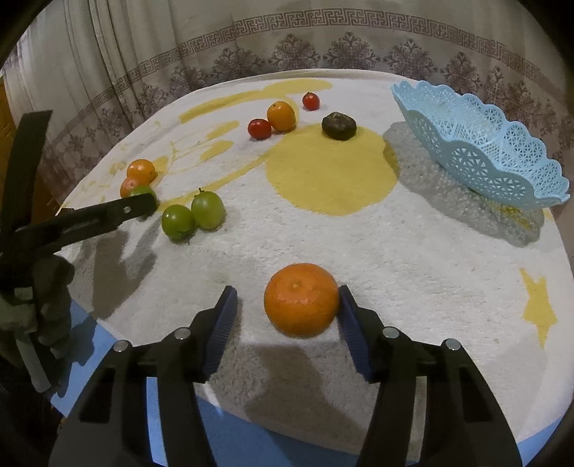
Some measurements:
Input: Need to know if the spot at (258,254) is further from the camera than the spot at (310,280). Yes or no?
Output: yes
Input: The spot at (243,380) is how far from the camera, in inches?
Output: 4.0 in
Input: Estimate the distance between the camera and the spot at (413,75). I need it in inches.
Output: 15.4 in
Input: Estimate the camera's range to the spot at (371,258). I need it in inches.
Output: 5.2 in
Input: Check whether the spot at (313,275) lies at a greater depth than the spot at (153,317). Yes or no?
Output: no
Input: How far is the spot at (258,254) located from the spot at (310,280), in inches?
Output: 2.3 in
